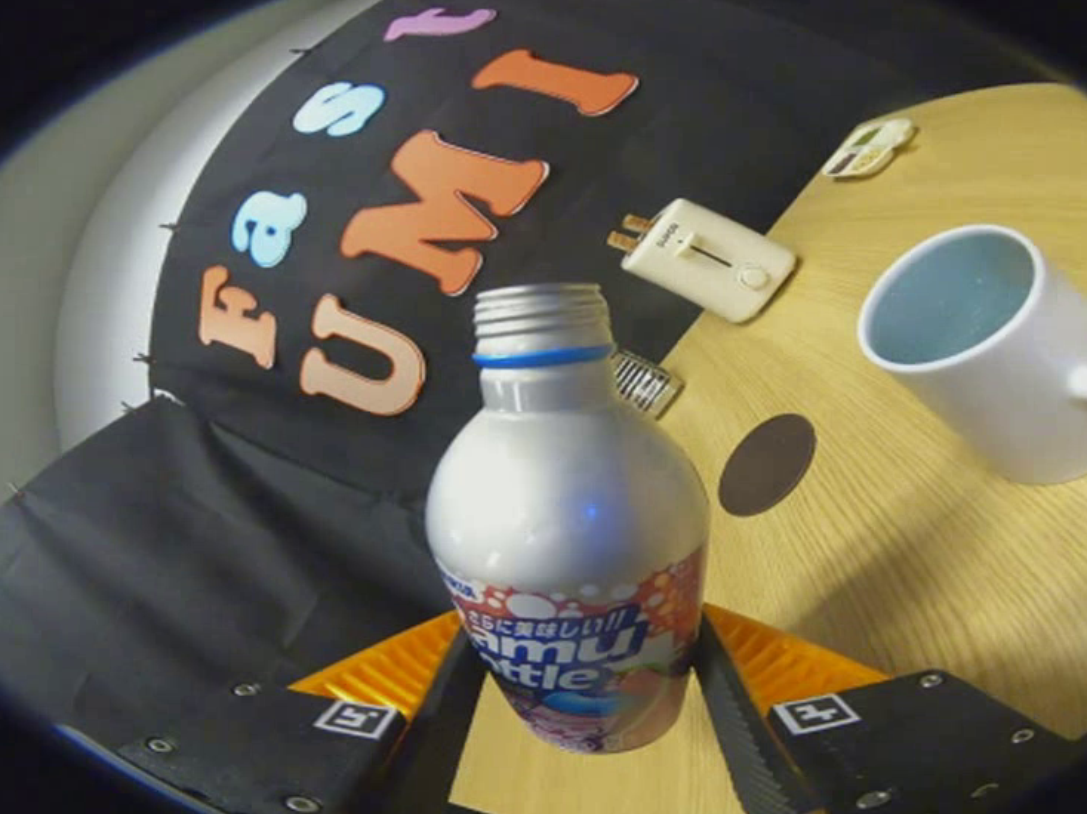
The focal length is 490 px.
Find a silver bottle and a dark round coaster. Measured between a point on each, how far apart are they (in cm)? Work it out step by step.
Silver bottle: at (569, 509), depth ≈ 8.6 cm
Dark round coaster: at (767, 465), depth ≈ 29.3 cm
Difference across the image ≈ 12.0 cm
Depth difference = 29.3 − 8.6 = 20.7 cm
Total distance = √(difference across the image² + depth difference²) = √(12.0² + 20.7²) = 23.9 cm
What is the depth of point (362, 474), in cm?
108.2
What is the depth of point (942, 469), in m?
0.158
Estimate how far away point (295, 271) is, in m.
0.790
